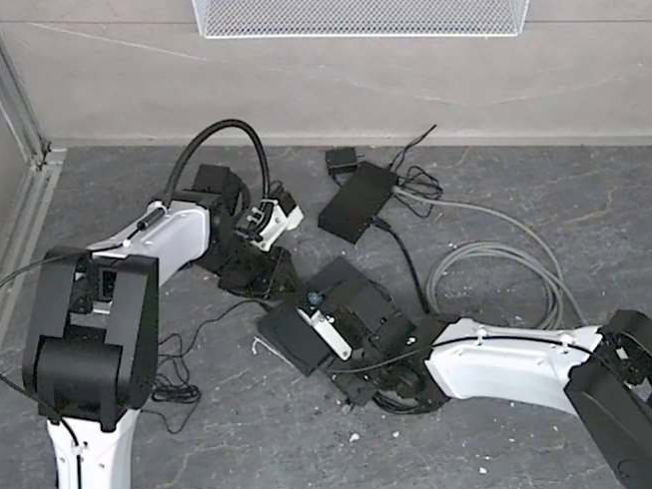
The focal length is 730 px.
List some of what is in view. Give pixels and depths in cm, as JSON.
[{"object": "long black ethernet cable", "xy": [375, 219], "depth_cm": 111.6}, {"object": "black power adapter with cable", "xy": [340, 161], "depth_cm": 121.8}]
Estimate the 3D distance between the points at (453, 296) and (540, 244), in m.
0.16
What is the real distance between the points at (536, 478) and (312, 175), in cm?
57.2
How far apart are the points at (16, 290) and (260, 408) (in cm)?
41.5
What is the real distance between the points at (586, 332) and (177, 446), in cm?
55.2
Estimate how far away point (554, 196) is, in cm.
116.8
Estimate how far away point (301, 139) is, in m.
1.27
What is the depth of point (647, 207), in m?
1.16
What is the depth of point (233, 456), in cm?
89.4
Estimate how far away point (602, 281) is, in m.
1.06
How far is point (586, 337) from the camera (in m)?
0.58
